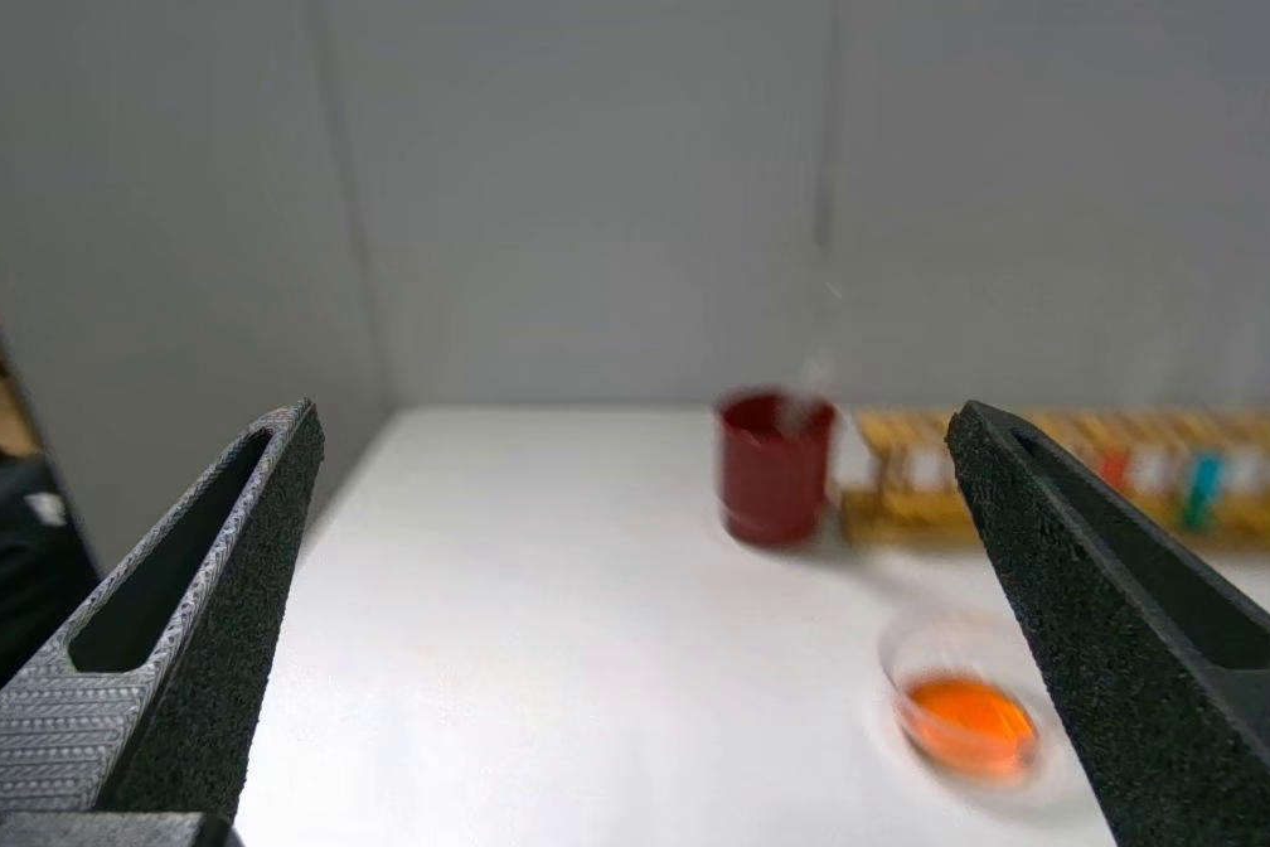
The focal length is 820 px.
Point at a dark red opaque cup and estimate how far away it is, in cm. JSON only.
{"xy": [772, 461], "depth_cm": 52.7}
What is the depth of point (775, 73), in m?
0.616
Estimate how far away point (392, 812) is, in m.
0.396
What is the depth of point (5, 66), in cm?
71.2
